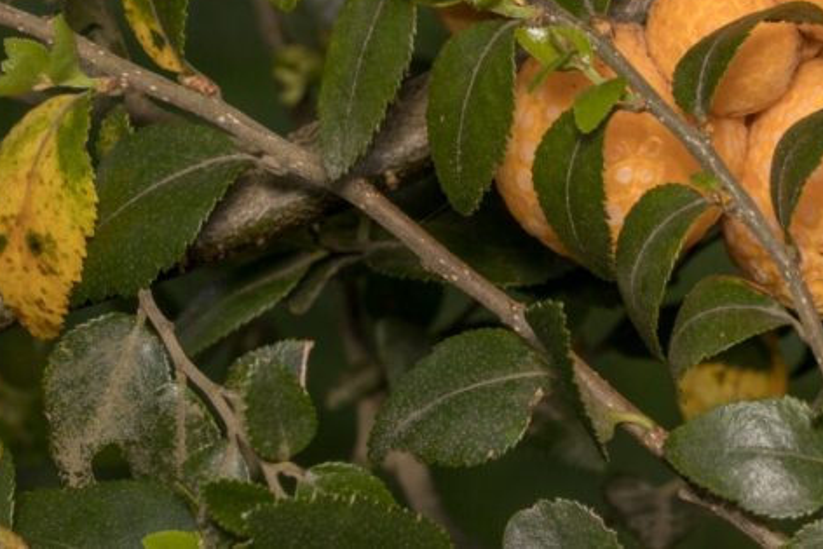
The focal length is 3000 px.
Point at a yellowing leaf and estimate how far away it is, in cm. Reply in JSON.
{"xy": [39, 211], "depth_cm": 35.7}
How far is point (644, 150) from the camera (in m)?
0.363
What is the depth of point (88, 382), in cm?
37.5
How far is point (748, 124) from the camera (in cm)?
36.8
